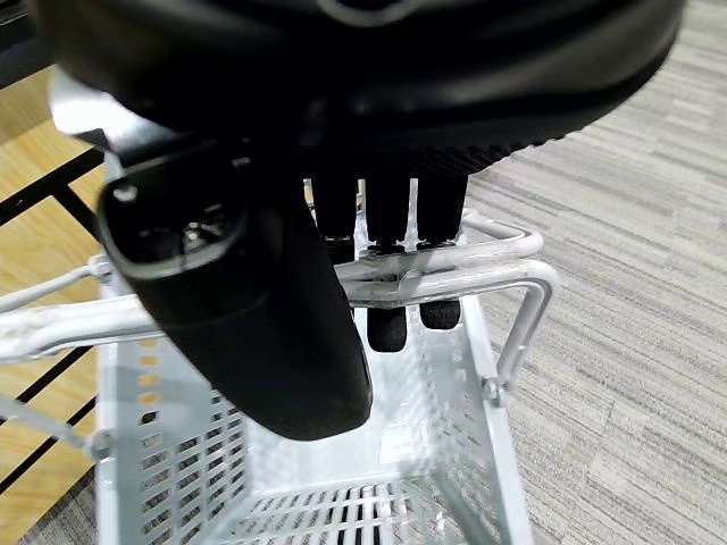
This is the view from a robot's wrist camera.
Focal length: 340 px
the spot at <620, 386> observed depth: 61 cm
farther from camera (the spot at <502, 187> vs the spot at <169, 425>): The spot at <502, 187>
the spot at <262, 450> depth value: 37 cm
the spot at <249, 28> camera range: 4 cm
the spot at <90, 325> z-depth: 12 cm
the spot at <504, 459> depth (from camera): 20 cm
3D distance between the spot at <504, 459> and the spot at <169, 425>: 25 cm
